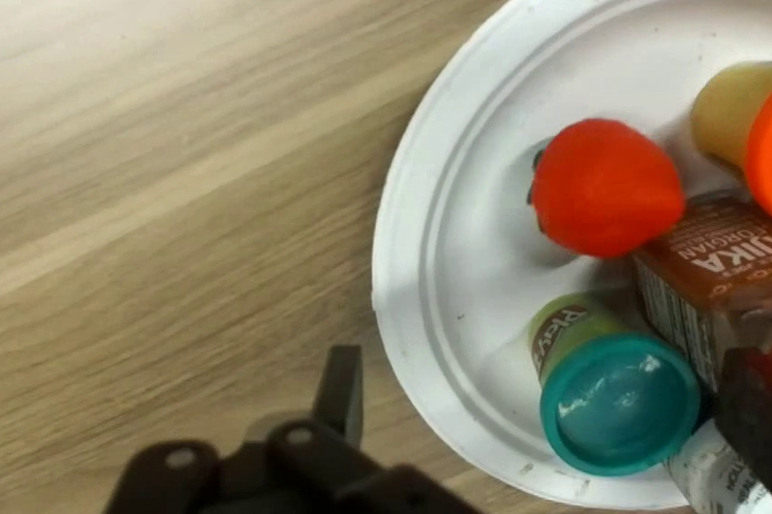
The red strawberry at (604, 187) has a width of 4.0 centimeters.
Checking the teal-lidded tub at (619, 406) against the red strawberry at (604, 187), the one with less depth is the red strawberry.
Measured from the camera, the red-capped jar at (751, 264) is 18.7 centimeters away.
